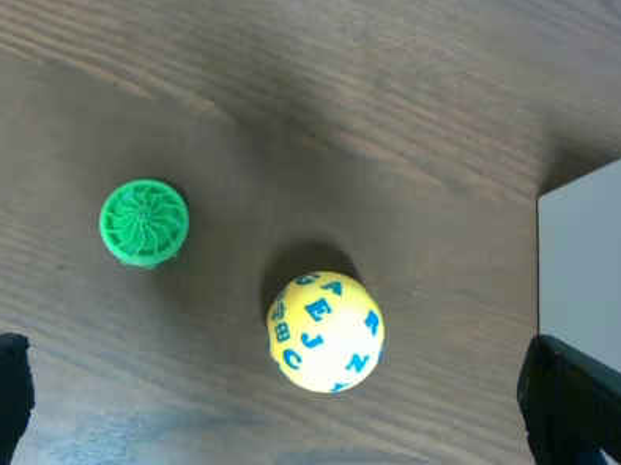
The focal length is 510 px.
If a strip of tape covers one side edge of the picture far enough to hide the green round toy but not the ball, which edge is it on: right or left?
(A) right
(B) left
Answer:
(B) left
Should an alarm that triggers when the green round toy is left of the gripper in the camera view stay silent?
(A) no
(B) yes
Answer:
(A) no
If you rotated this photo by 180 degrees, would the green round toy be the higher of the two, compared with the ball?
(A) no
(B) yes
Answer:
(A) no
